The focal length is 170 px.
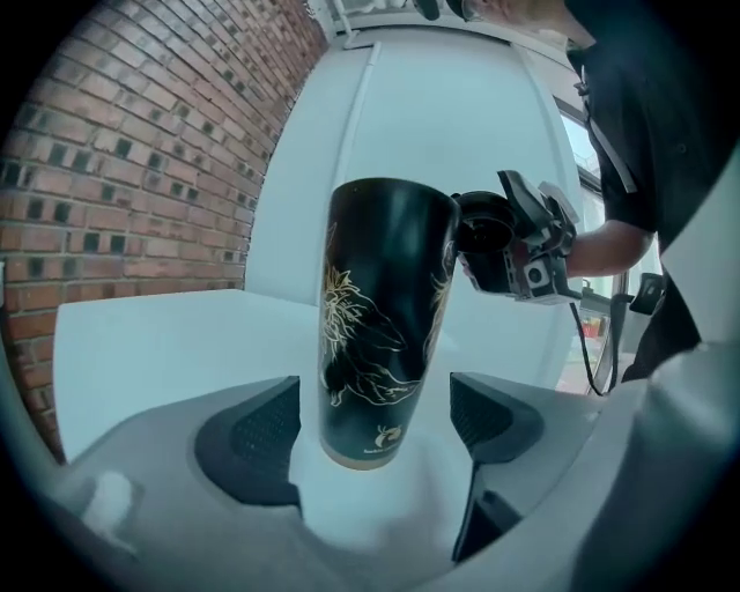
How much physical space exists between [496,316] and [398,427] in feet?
1.883

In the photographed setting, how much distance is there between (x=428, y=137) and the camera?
1.708 feet

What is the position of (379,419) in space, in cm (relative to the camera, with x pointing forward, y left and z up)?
(7.7, -0.3, -6.6)

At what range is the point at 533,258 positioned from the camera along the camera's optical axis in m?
0.158

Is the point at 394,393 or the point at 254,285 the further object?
the point at 254,285

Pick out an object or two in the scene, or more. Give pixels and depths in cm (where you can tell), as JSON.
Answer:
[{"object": "cup", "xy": [383, 335], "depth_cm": 7.1}, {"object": "brick wall", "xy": [138, 139]}]

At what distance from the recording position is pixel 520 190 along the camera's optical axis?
0.354 feet

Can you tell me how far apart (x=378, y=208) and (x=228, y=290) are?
76.3cm

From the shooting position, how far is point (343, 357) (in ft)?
0.249

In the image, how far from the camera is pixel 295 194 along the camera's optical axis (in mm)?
618

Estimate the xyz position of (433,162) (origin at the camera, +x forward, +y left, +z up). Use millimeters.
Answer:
(527, -213, 462)

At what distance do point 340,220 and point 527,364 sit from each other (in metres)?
0.745

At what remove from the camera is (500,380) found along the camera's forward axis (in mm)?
64

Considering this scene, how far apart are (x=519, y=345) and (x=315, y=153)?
107.3 centimetres

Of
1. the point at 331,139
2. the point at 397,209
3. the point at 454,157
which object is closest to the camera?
the point at 397,209

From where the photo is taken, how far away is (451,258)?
8.0 cm

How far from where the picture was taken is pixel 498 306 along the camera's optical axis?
50.3cm

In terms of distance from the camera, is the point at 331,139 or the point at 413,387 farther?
the point at 331,139
